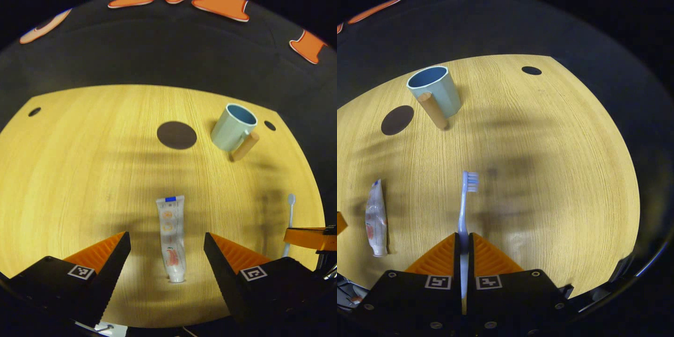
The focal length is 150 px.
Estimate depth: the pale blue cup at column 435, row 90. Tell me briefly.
Estimated at 7.3 in.
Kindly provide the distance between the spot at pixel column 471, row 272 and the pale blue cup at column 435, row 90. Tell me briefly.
Somewhere around 10.1 in.
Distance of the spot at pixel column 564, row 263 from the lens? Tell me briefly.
That's 6.9 in.
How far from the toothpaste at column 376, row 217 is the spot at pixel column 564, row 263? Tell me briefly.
Somewhere around 12.4 in.
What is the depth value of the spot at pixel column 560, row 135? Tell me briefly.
I'd estimate 9.8 in.
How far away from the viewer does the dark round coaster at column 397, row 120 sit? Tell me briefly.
Somewhere near 10.1 in.
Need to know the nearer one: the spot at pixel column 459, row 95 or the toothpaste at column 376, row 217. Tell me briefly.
The toothpaste at column 376, row 217 is in front.
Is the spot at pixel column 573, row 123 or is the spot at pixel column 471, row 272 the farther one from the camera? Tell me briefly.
That's the spot at pixel column 573, row 123.
